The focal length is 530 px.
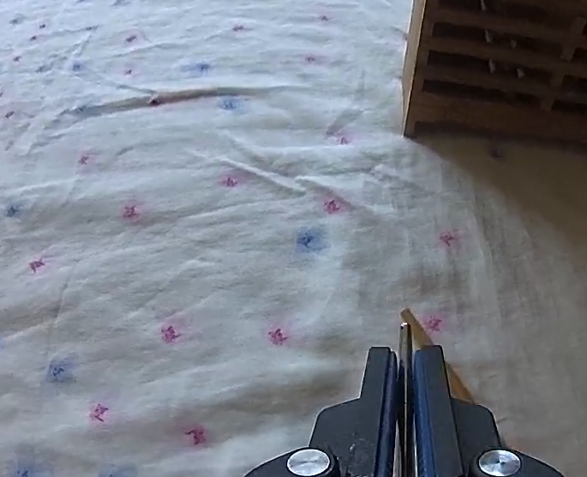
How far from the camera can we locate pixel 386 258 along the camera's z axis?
20.7 centimetres

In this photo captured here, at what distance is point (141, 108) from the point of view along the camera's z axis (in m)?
0.267

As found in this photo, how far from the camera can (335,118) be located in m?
0.264

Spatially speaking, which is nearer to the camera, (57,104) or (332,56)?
(57,104)

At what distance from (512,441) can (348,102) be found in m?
0.187

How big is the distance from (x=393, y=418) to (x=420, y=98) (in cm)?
18.3

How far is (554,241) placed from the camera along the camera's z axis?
8.40 inches

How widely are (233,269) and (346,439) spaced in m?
0.121

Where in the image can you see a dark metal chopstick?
[403, 350]

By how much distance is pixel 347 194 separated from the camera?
22.7cm

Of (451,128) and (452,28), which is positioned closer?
(452,28)

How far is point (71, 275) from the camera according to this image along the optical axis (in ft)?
0.655

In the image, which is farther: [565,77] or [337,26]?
[337,26]

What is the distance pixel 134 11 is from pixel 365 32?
6.48 inches

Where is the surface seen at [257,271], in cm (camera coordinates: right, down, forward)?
(-1.4, 1.3, 20.2)

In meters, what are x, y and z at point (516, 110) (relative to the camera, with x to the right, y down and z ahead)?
(0.108, -0.063, 0.238)

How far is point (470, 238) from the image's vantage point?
0.214 meters

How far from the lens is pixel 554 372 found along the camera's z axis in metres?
0.173
